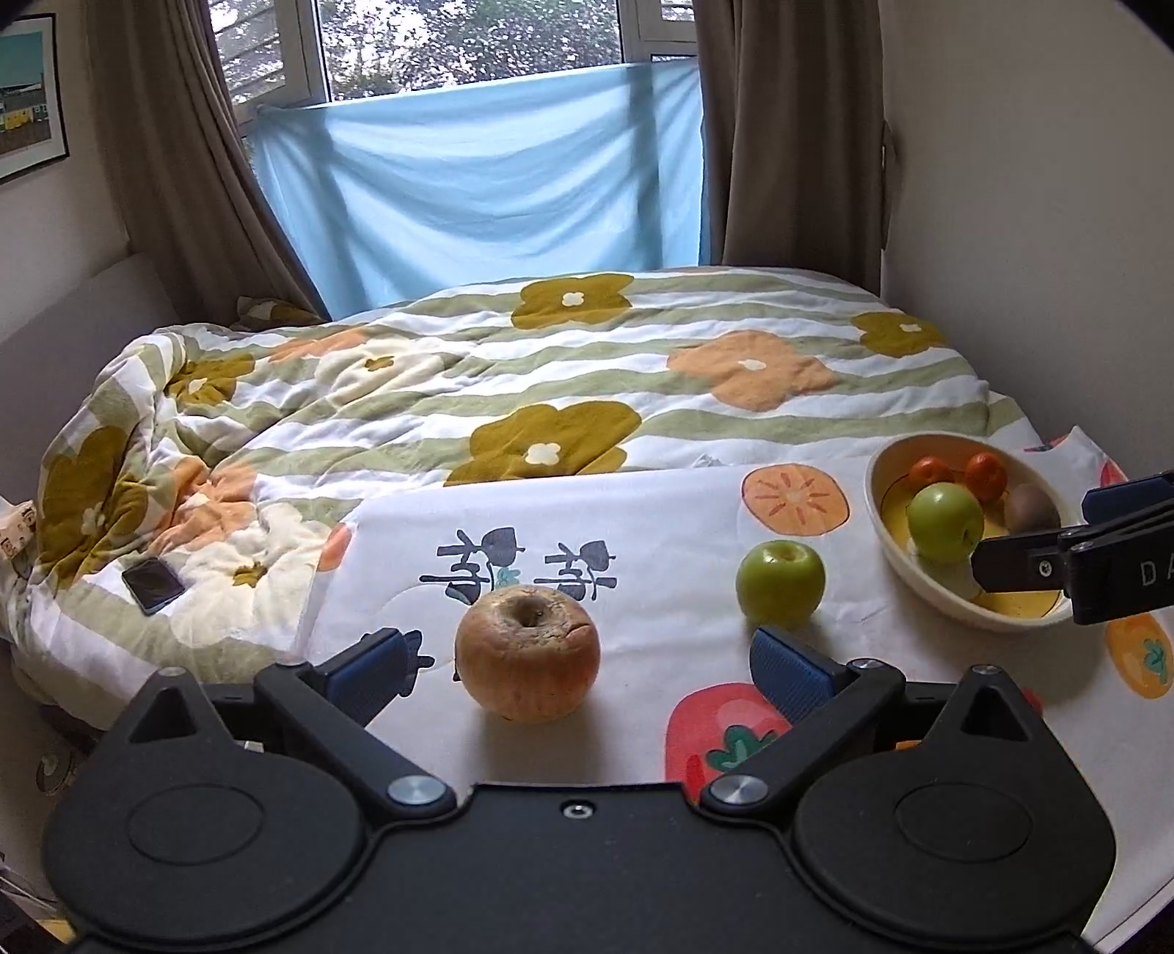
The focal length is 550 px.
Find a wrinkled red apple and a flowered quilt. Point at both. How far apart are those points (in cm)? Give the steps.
Wrinkled red apple: at (527, 655), depth ≈ 24.2 cm
Flowered quilt: at (588, 382), depth ≈ 89.0 cm
Difference in the image plane ≈ 27.9 cm
Depth difference = 89.0 − 24.2 = 64.8 cm
Straight-line distance = √(difference in the image plane² + depth difference²) = √(27.9² + 64.8²) = 70.6 cm
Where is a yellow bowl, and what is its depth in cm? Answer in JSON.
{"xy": [892, 547], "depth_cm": 30.0}
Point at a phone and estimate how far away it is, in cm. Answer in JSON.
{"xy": [152, 584], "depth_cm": 64.2}
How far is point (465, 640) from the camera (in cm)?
25.6
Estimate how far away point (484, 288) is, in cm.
126.8
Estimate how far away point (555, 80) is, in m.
1.175
